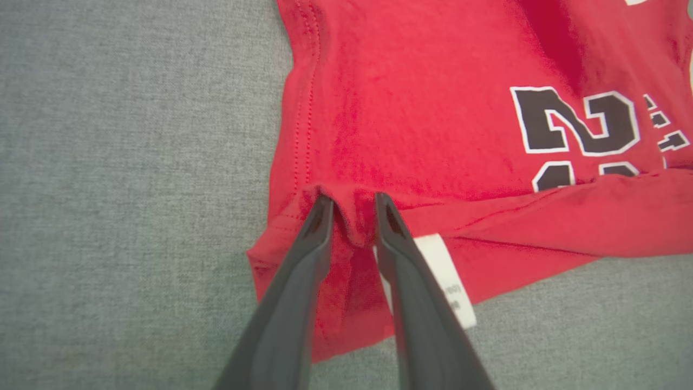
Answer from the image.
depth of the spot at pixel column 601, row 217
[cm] Approximately 14.8 centimeters
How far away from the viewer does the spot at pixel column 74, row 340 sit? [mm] Approximately 93 millimeters
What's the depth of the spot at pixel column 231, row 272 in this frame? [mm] Approximately 108 millimeters
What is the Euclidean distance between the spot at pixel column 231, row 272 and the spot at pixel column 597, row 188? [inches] Approximately 7.9 inches
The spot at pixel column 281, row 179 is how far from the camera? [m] Approximately 0.116 meters
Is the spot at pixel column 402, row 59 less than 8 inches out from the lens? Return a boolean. True
